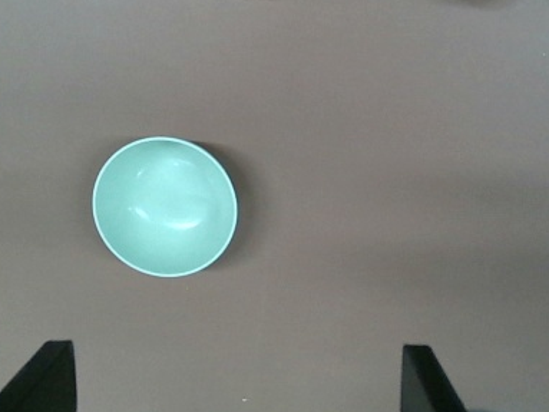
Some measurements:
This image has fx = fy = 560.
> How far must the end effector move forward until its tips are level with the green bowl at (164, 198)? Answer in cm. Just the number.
39.7
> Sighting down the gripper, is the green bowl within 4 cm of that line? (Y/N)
N.
